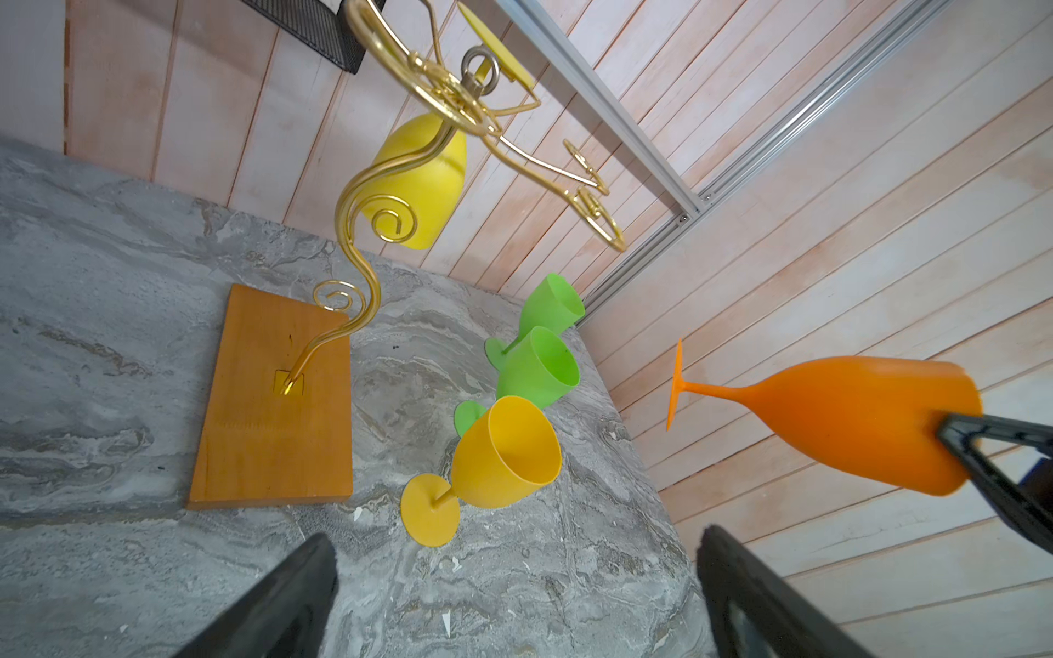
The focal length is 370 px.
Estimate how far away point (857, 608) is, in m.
0.591
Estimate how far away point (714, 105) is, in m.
0.642
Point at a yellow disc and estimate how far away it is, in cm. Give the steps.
Pixel: (429, 524)
Edge pixels: (401, 510), (459, 510)
Size in pixels = 459 − 401 = 58 px
Actual size ≈ 6.6 cm
Depth = focal length × actual size / size in pixels = 370 × 6.6 / 58 = 42.1 cm
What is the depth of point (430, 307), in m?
0.596
